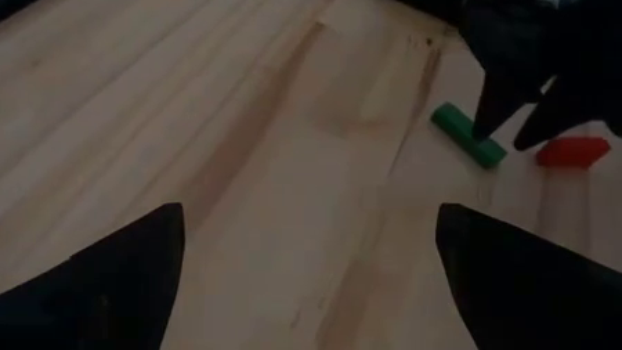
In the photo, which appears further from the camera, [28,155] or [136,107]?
[136,107]

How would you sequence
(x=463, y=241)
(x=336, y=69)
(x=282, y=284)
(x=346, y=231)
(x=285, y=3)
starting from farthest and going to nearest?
(x=285, y=3) → (x=336, y=69) → (x=346, y=231) → (x=282, y=284) → (x=463, y=241)

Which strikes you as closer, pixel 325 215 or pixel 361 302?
pixel 361 302

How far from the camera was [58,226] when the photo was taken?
0.981 feet

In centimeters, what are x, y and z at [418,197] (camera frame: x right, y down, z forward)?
(9.2, 1.9, 39.9)

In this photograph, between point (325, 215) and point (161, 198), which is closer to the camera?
point (161, 198)

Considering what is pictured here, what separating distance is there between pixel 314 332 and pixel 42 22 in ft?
1.24

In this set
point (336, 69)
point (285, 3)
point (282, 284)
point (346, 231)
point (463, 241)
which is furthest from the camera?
point (285, 3)

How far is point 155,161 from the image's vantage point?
350 mm

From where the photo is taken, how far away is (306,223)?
354 mm

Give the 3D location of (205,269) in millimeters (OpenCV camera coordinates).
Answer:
(-74, 65, 311)

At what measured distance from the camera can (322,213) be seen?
1.193ft

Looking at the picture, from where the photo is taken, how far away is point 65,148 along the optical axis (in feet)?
1.10

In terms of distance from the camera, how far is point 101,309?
66mm

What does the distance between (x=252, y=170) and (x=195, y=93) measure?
0.10 meters

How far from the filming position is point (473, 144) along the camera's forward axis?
0.44 m

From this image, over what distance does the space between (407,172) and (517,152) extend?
13.4 centimetres

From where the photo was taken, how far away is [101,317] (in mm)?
66

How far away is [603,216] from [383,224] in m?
0.23

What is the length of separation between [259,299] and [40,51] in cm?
30.0

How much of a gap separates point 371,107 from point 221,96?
0.15m

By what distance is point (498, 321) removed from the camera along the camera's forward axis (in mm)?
88

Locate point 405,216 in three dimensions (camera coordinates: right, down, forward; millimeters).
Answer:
(78, 34, 383)
